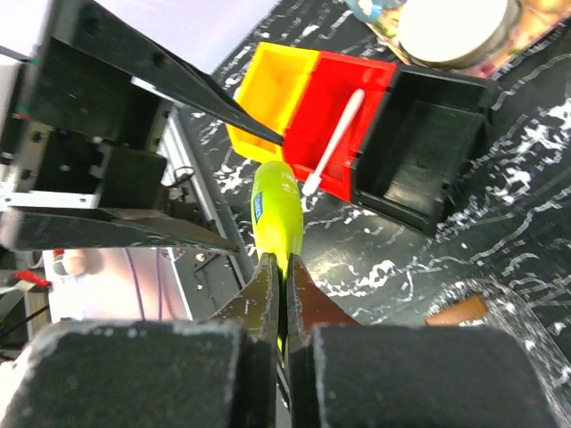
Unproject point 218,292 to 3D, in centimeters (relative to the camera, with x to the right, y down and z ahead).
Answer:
(-12.5, 13.1, 61.7)

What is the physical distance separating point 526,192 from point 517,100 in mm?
116

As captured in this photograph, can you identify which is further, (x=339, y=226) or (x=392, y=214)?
(x=339, y=226)

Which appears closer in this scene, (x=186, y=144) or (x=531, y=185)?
(x=531, y=185)

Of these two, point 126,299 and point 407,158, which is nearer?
point 407,158

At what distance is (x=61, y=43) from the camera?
0.512 feet

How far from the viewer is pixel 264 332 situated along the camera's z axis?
71 millimetres

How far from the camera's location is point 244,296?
0.315ft

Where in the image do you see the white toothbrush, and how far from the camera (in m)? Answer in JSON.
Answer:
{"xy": [332, 143], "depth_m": 0.505}

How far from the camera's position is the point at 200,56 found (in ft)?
2.394

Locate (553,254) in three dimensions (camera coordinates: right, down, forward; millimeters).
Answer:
(290, 40, 379)

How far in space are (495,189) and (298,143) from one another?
10.59 inches

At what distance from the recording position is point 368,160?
1.487ft

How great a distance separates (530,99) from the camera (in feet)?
1.364

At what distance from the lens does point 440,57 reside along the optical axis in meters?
0.406

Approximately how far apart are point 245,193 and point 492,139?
1.276 feet

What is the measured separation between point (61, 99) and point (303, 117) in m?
0.382

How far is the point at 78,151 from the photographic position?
0.641 feet
